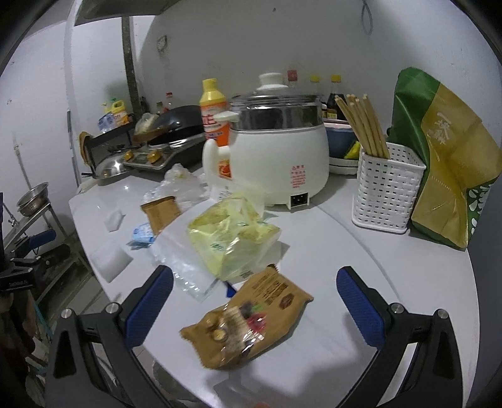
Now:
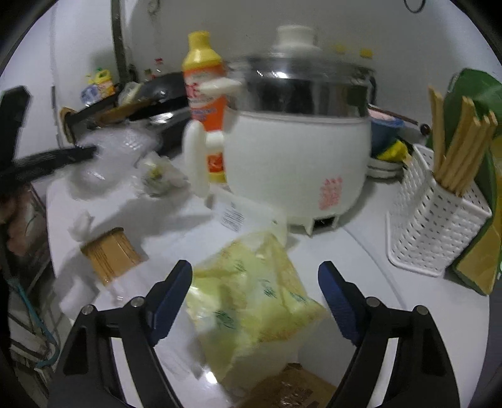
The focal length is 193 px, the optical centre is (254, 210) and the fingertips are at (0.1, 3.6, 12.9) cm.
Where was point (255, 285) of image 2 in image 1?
[236, 224]
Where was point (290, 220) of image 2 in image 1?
[274, 199]
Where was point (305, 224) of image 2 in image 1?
[286, 203]
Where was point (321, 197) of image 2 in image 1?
[292, 179]
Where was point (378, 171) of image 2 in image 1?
[347, 168]
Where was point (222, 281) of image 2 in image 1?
[215, 225]
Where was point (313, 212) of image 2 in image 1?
[290, 191]
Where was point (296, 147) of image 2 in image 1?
[273, 148]
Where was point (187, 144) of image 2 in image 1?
[206, 154]
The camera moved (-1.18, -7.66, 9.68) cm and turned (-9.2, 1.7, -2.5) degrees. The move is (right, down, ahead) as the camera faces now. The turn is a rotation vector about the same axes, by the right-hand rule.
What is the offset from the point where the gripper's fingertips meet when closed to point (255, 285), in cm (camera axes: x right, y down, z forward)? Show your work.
Same point in image 1: (236, 224)
Lens distortion: small
Without the rotation = (236, 224) rotated by (9.2, -1.7, 2.5) degrees = (230, 192)
Parallax in y = 192 - 285 = -93 px
Pixels from centre = 192 - 210 = -18 px
Depth = (focal length * move down - pixels from centre * move ahead) / parallax = (193 * (-7.66) - (-18) * 9.68) / (-93) = (-1478.38 - (-174.24)) / (-93) = -1304.14 / (-93) = 14.0 cm
Right of the camera: about 0.1 cm
Down from the camera: about 5.8 cm
From the fingertips = (right, down, depth) - fingertips = (0.1, 5.8, 14.0) - (0.1, 3.6, 12.9) = (0.0, 2.2, 1.1) cm
Between the fingers? no
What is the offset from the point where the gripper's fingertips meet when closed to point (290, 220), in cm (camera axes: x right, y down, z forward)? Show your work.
Same point in image 1: (274, 199)
Lens distortion: small
Without the rotation = (274, 199) rotated by (9.2, -1.7, 2.5) degrees = (270, 168)
Parallax in y = 168 - 220 = -52 px
Pixels from centre = 168 - 210 = -42 px
Depth = (focal length * move down - pixels from centre * move ahead) / parallax = (193 * (-7.66) - (-42) * 9.68) / (-52) = (-1478.38 - (-406.56)) / (-52) = -1071.82 / (-52) = 20.6 cm
Right of the camera = (x - centre x) * depth / focal length = (290 - 254) * 20.6 / 193 = 3.8 cm
Down from the camera = (y - centre y) * depth / focal length = (220 - 210) * 20.6 / 193 = 1.1 cm
From the fingertips = (right, down, depth) - fingertips = (3.8, 1.1, 20.6) - (0.1, 3.6, 12.9) = (3.7, -2.5, 7.7) cm
Between the fingers? no
